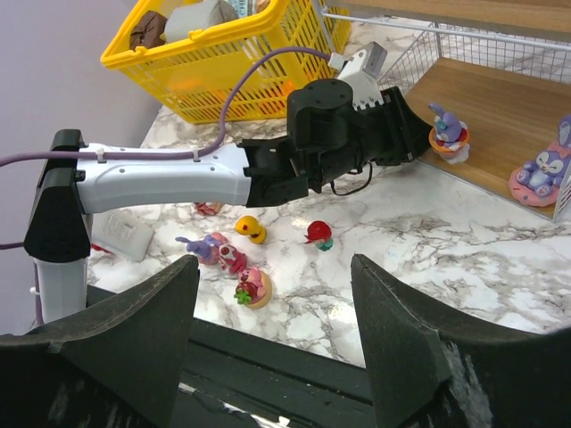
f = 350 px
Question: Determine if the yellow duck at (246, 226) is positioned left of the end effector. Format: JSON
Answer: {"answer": true}

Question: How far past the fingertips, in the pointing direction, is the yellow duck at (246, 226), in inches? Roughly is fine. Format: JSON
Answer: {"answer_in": 11}

